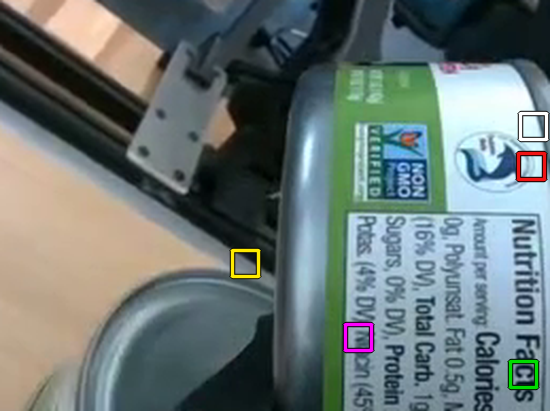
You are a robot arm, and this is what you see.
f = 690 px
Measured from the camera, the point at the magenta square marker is 69mm away.
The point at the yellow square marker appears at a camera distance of 517mm.
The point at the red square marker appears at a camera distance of 76mm.
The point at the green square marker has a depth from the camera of 68mm.
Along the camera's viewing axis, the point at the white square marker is 80mm out.
